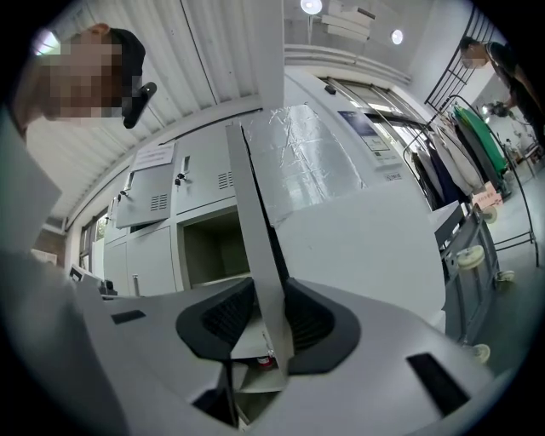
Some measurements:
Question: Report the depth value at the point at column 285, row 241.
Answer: 296 millimeters.

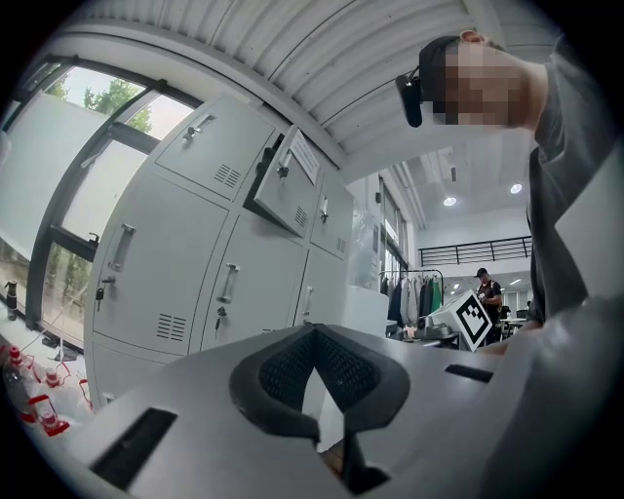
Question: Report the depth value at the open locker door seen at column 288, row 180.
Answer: 494 millimeters.

